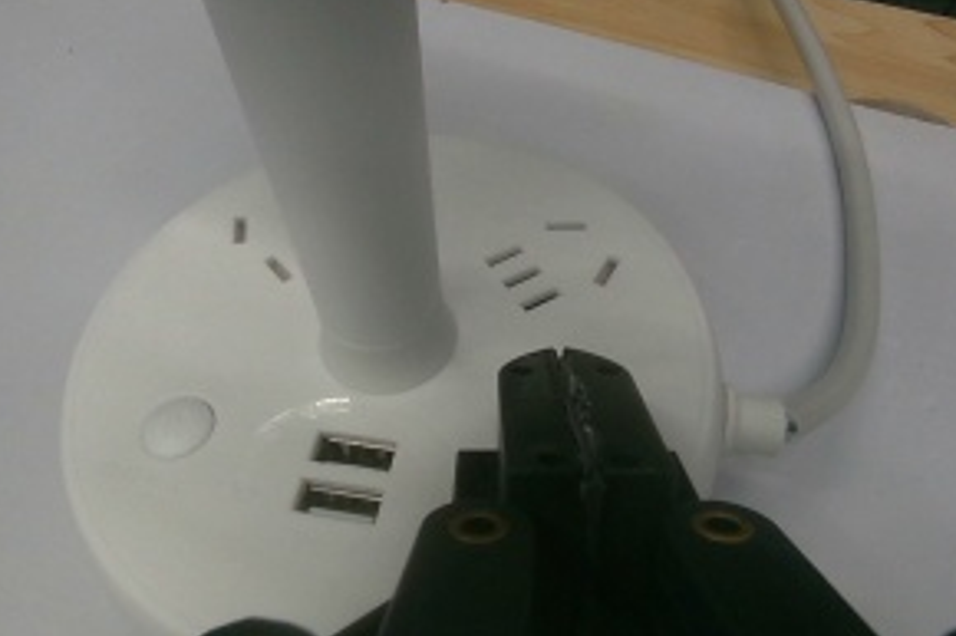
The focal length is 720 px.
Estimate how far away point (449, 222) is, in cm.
14.3
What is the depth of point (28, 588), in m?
0.13
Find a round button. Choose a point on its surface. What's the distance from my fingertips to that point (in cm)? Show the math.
Where the fingertips would meet: pixel (543, 420), depth: about 11.2 cm
Round button: pixel (179, 430), depth: about 11.9 cm
Ahead = object depth - fingertip depth = 11.9 - 11.2 = 0.7 cm
Right of the fingertips: about -6.0 cm
Down from the fingertips: about 0.2 cm
Total distance = sqrt(ahead^2 + right^2 + down^2) = sqrt(0.7^2 + (-6.0)^2 + 0.2^2) = 6.0 cm
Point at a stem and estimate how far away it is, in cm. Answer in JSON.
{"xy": [334, 166], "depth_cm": 8.6}
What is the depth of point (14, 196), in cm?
19.5
